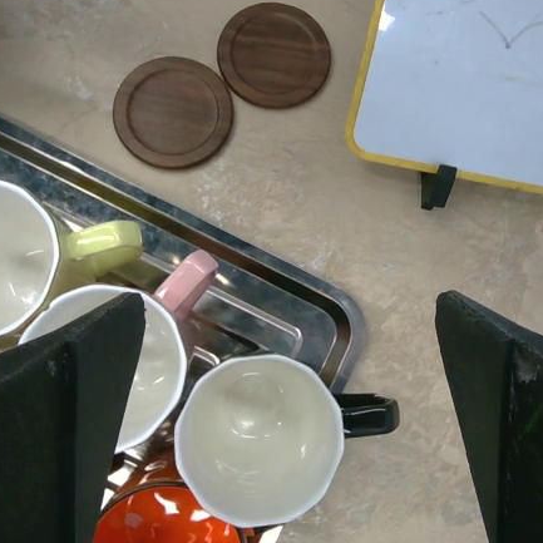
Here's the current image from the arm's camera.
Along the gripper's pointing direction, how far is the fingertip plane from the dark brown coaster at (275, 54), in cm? 28.3 cm
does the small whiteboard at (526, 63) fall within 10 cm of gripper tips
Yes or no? no
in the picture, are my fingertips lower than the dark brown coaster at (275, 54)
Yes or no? yes
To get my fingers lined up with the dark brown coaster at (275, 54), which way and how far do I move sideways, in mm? left by 13 mm
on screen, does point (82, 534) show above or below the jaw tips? below
